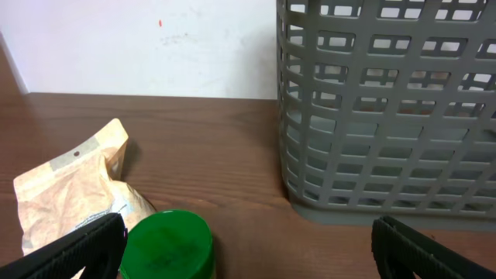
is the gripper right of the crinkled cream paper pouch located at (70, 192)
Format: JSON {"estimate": true}
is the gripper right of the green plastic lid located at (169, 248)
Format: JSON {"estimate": true}
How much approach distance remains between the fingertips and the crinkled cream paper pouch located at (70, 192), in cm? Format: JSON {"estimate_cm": 16.0}
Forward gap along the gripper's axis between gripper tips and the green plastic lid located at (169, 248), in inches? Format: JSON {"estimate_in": 2.2}
